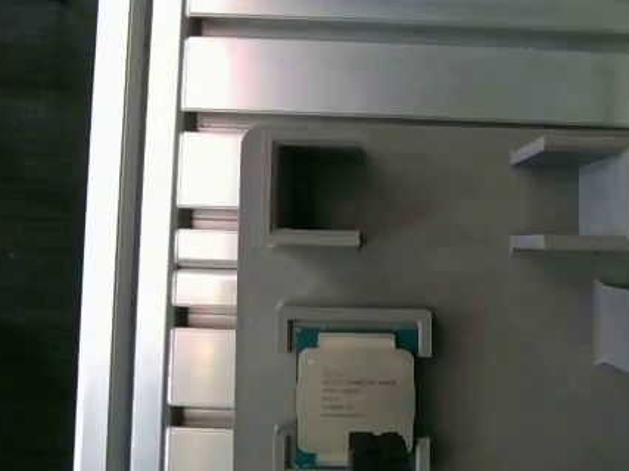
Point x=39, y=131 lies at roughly 1118 mm from the camera.
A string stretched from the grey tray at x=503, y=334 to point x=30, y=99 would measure 1120 mm.
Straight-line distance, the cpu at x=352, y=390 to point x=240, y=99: 123 mm.
